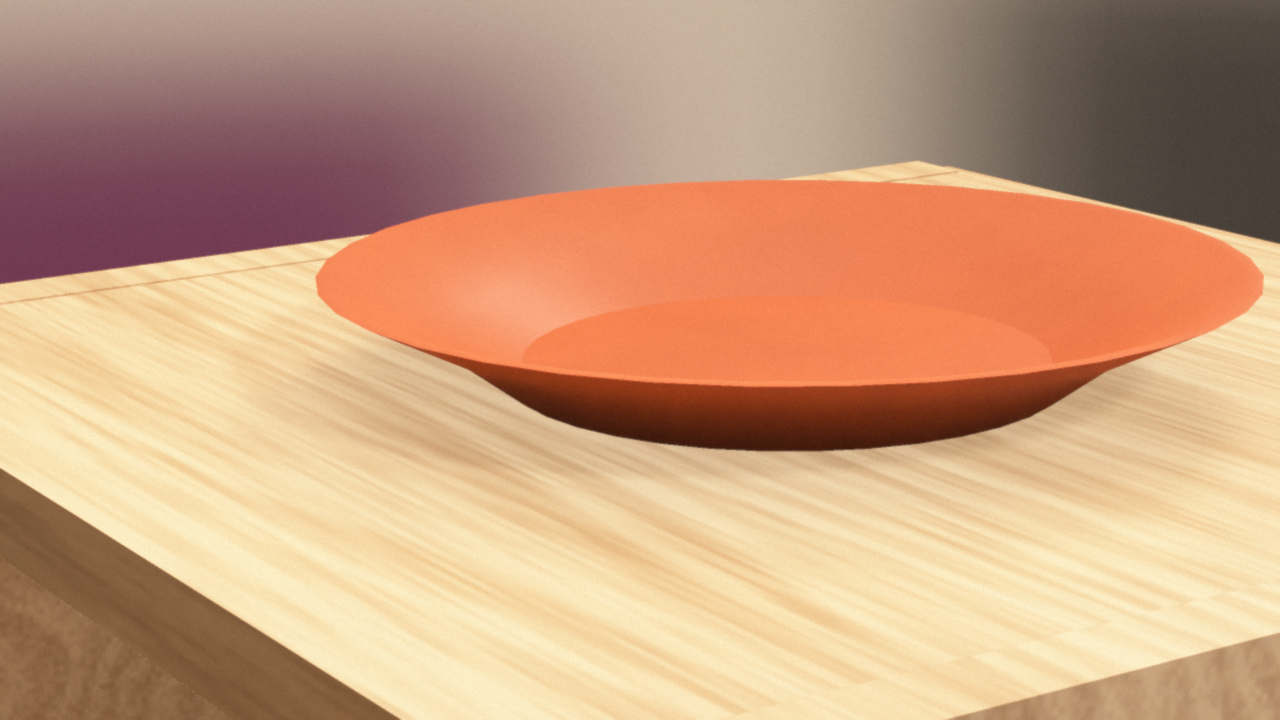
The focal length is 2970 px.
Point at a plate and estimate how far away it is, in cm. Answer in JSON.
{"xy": [789, 305], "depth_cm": 61.5}
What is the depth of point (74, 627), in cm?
66.6
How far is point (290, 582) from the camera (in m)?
0.46
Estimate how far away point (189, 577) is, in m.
0.46
